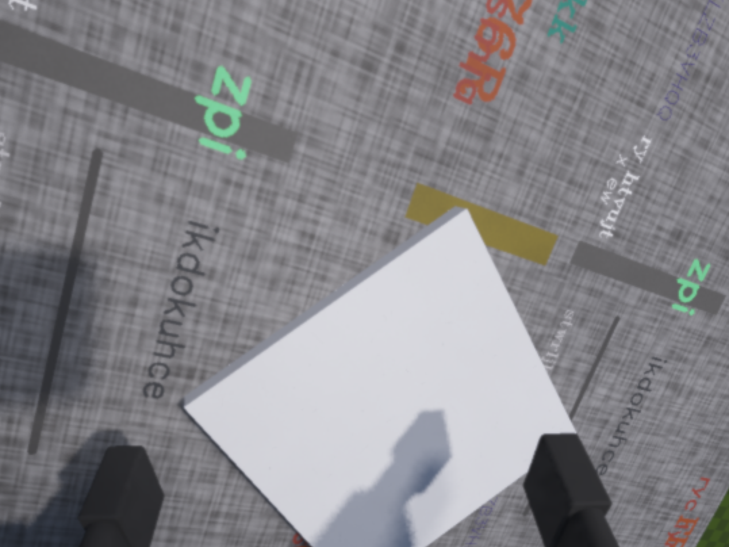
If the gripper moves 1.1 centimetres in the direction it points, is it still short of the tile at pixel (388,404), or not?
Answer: yes
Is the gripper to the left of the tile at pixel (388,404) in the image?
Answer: yes
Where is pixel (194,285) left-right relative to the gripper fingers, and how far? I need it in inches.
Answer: 1.4 inches left, roughly.
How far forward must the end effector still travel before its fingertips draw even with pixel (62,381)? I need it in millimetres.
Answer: Looks like 17 millimetres.
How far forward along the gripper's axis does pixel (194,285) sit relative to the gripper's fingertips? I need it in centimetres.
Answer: 3.2 centimetres more.
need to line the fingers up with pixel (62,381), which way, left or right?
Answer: For pixel (62,381), it's left.
